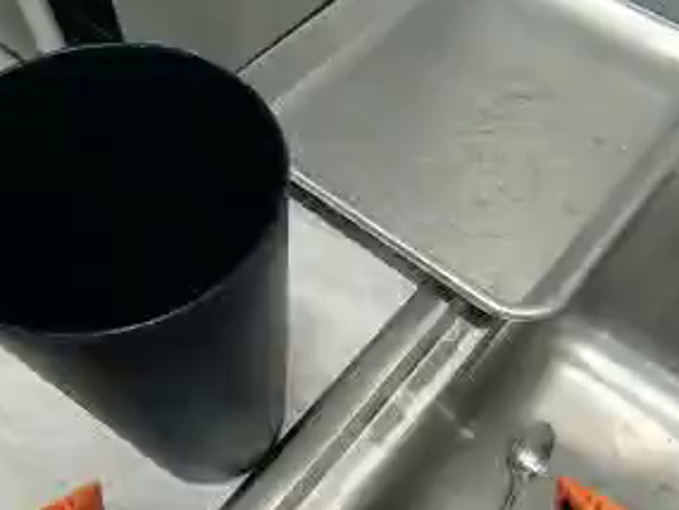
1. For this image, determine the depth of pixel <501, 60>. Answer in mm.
427 mm
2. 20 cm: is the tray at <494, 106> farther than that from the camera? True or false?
true
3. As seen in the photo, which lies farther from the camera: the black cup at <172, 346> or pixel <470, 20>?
pixel <470, 20>
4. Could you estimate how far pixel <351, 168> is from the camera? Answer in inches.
14.3 in
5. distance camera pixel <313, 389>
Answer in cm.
27.9 cm
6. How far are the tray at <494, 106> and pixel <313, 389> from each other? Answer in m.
0.232 m
